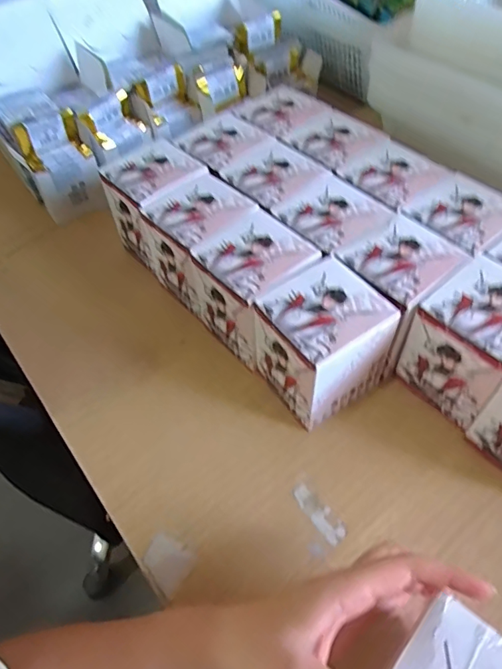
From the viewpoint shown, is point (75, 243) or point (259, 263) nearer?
point (259, 263)

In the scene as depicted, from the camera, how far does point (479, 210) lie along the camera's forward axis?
17.25 inches

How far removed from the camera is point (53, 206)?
62.3 centimetres

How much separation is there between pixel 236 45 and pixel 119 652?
2.324 ft

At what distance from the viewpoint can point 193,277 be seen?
0.459 metres

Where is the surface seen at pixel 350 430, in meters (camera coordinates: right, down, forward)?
(0.091, 0.087, 0.436)

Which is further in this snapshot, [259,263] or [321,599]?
[259,263]

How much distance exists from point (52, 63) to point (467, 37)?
1.850ft

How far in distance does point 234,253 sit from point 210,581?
0.266 m

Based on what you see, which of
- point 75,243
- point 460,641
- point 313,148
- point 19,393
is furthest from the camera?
point 75,243

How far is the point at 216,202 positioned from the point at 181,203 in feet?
0.109

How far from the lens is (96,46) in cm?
68.1

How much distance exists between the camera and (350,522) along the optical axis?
388 millimetres

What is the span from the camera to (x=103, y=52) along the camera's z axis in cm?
68.8

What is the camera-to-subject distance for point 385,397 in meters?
0.454

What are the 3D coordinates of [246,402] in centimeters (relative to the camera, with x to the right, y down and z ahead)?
(-0.4, 6.5, 45.8)

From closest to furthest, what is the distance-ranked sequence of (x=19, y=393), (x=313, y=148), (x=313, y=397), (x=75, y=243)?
(x=313, y=397) → (x=313, y=148) → (x=19, y=393) → (x=75, y=243)

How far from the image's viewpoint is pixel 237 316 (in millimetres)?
423

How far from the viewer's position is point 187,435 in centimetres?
43.6

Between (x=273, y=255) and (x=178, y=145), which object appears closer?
(x=273, y=255)

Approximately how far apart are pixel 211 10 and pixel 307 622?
32.11 inches

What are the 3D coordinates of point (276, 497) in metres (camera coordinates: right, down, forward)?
(0.021, 0.136, 0.399)

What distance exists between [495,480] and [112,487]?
0.325 metres
